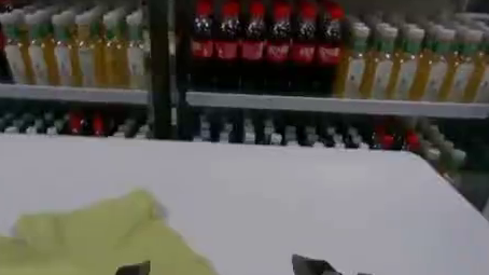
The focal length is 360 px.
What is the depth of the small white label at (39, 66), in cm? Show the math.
Physical size: about 10.9 cm
Opposite edges: (34, 46), (44, 84)
Size in the image = sqrt((44 - 34)^2 + (84 - 46)^2) = 39 px
Distance = focal length * physical size / size in the image = 360 * 10.9 / 39 = 100.6 cm
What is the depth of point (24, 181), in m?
0.473
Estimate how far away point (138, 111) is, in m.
1.280
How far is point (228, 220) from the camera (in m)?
0.416
